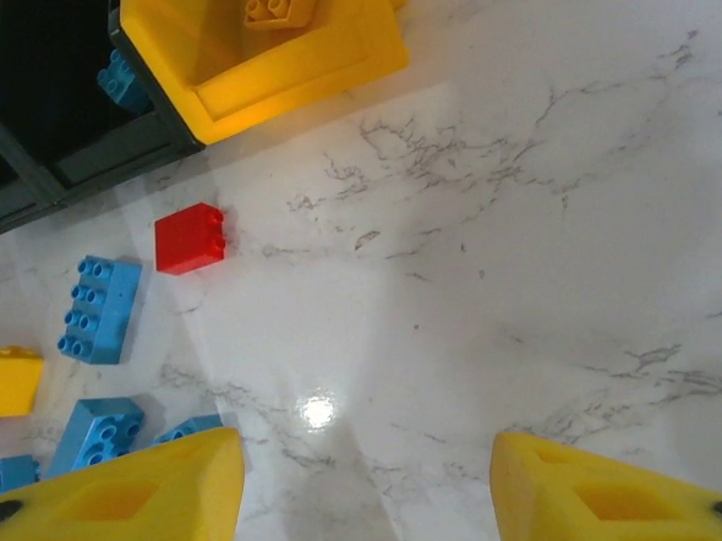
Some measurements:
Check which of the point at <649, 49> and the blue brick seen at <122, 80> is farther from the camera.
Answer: The blue brick seen at <122, 80>
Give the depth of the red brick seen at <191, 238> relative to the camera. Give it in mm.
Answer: 269 millimetres
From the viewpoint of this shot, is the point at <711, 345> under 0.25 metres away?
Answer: Yes
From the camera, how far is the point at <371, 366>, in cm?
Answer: 22.3 centimetres
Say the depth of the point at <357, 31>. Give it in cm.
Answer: 21.2 centimetres
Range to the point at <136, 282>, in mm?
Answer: 304 millimetres
